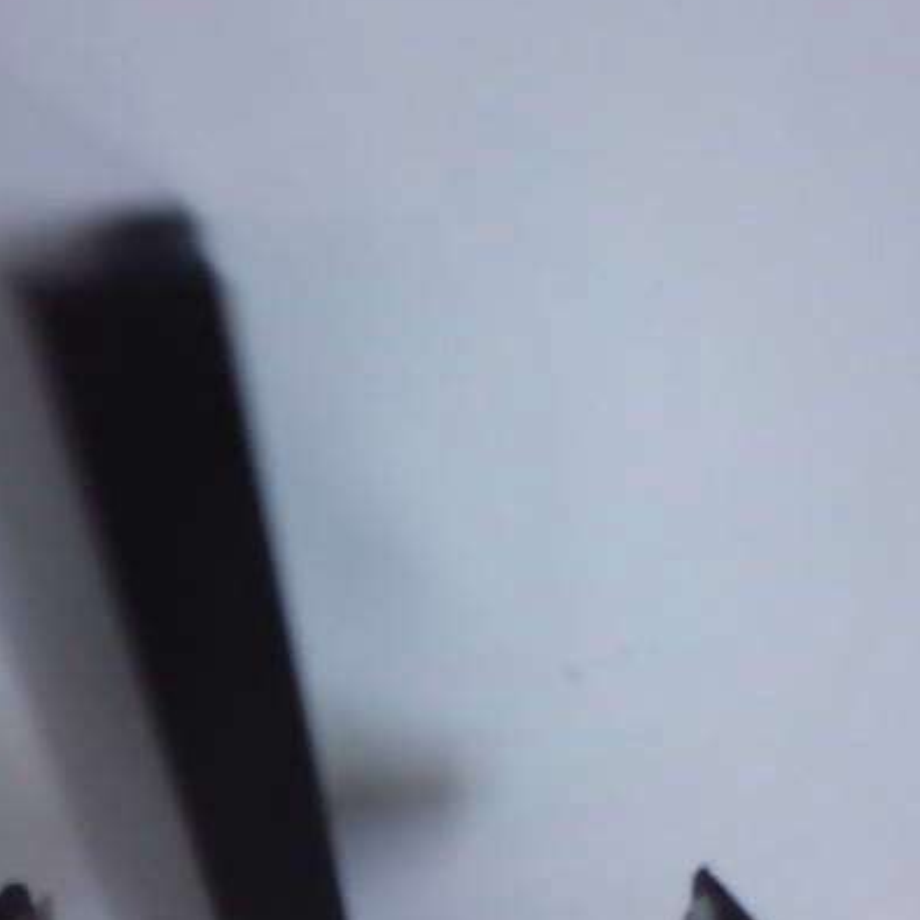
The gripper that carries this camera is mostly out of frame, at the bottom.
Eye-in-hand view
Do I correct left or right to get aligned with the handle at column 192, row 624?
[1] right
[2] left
[2]
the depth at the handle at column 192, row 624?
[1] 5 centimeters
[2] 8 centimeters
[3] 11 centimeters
[3]
